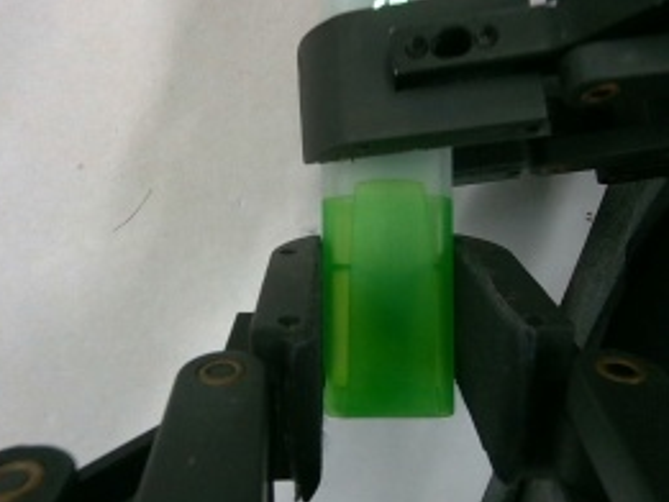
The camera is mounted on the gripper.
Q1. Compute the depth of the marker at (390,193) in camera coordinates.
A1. ~86 millimetres

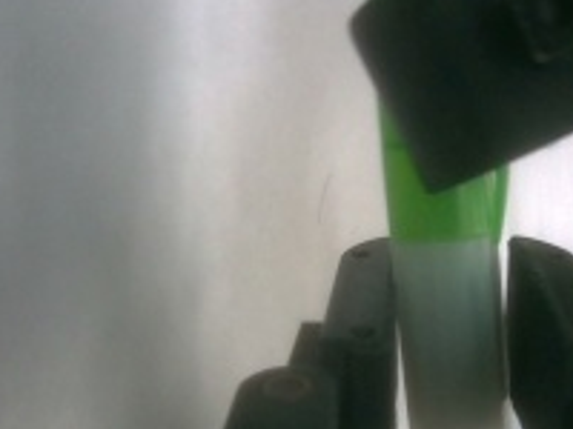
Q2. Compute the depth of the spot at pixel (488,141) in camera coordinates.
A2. ~65 millimetres

